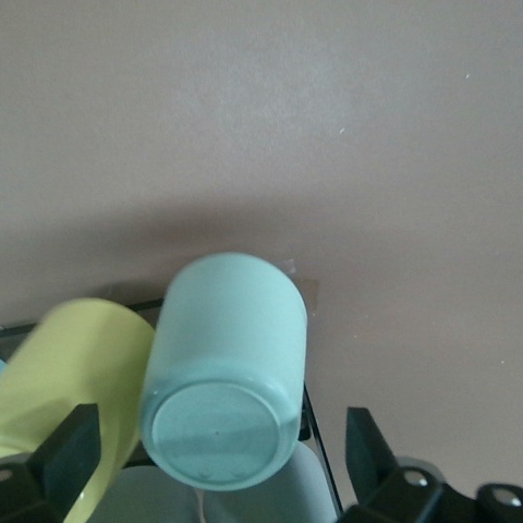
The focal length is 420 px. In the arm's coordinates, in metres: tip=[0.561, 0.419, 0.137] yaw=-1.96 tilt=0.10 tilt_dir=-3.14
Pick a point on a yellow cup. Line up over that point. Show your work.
Yellow cup: at (50, 381)
Going straight down, the gripper lands at: (226, 416)
Offset right in the image ≈ -0.070 m
Offset up in the image ≈ 0.011 m
Image right, in the arm's axes = (cos(yaw), sin(yaw)) = (cos(-1.96), sin(-1.96)) = (-0.379, -0.925)
Image up, in the arm's axes = (-sin(yaw), cos(yaw)) = (0.925, -0.379)
Move = offset right * image right + offset up * image up = -0.070 * (-0.379, -0.925) + 0.011 * (0.925, -0.379) = (0.037, 0.061) m
Goal = tip + move = (0.561, 0.419) + (0.037, 0.061) = (0.598, 0.480) m
Distance to move = sqrt(0.037^2 + 0.061^2) = 0.071 m
Lined up before moving (within 0.02 m)? 0.071 >= 0.02, so no
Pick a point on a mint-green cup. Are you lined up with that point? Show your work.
Mint-green cup: at (224, 371)
Going straight down, the gripper lands at: (226, 416)
Offset right in the image ≈ 0.000 m
Offset up in the image ≈ 0.023 m
Image right, in the arm's axes = (cos(yaw), sin(yaw)) = (cos(-1.96), sin(-1.96)) = (-0.379, -0.925)
Image up, in the arm's axes = (-sin(yaw), cos(yaw)) = (0.925, -0.379)
Move = offset right * image right + offset up * image up = 0.000 * (-0.379, -0.925) + 0.023 * (0.925, -0.379) = (0.021, -0.009) m
Goal = tip + move = (0.561, 0.419) + (0.021, -0.009) = (0.582, 0.410) m
Distance to move = sqrt(0.021^2 + (-0.009)^2) = 0.023 m
Lined up (within 0.02 m)? 0.023 >= 0.02, so no
